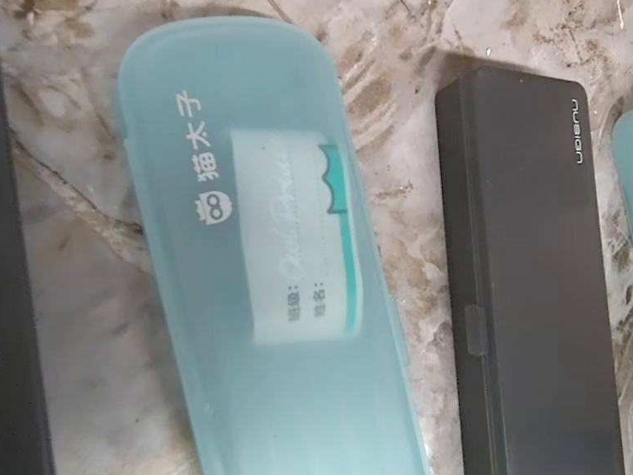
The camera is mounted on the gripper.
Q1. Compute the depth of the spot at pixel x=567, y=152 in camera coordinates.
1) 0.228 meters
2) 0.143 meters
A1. 1

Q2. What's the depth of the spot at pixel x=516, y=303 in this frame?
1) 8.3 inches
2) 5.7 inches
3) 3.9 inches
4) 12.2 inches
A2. 1

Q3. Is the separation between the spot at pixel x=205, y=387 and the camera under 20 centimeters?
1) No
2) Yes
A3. 2

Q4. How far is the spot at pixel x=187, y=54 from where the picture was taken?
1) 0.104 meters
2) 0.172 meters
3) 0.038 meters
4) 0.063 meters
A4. 2

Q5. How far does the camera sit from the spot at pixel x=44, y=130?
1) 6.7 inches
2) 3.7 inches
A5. 1

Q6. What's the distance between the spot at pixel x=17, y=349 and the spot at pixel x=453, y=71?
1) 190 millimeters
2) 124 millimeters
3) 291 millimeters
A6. 1

